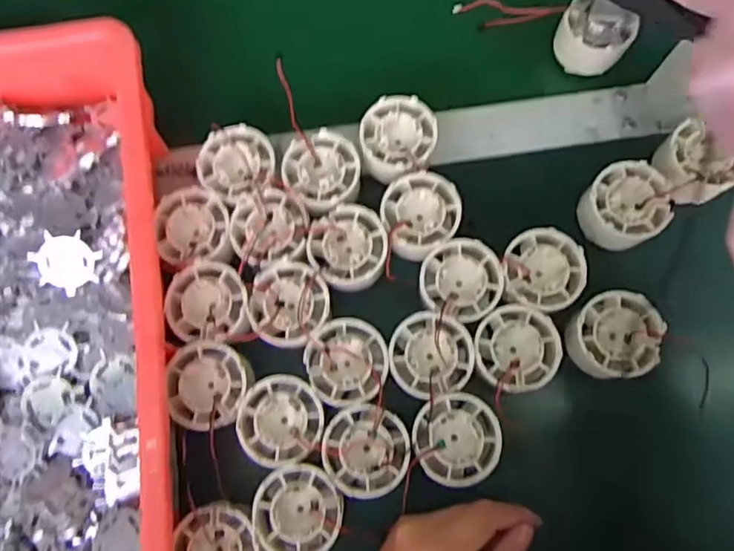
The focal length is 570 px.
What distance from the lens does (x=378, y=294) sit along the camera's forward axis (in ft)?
1.332

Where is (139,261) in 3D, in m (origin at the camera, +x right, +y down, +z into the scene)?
(-0.133, -0.008, 0.334)

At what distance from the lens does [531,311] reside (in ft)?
1.167

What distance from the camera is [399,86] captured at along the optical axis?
0.577 meters

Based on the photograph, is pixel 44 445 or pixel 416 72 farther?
pixel 416 72

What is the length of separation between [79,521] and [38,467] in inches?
1.74

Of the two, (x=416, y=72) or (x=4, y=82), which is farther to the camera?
(x=416, y=72)

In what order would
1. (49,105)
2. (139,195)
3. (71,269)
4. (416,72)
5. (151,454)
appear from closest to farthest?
(151,454), (139,195), (71,269), (49,105), (416,72)

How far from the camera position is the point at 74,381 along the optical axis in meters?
0.380

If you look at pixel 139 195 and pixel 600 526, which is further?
pixel 600 526

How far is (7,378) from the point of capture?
0.378 m

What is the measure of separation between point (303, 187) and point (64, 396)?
0.209 m

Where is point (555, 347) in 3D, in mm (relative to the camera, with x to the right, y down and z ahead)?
(117, 44, 353)

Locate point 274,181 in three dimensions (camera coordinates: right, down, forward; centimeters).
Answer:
(-6.2, -6.4, 38.5)

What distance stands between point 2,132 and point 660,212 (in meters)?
0.453

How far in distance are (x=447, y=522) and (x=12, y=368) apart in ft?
0.974

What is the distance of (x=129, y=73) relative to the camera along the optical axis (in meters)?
0.359

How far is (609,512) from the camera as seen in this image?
16.31 inches

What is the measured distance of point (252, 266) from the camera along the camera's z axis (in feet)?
1.179

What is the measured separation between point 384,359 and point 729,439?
25.1 cm

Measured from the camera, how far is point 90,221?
1.271 feet

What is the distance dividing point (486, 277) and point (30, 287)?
0.306m

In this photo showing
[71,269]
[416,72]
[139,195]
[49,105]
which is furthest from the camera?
[416,72]
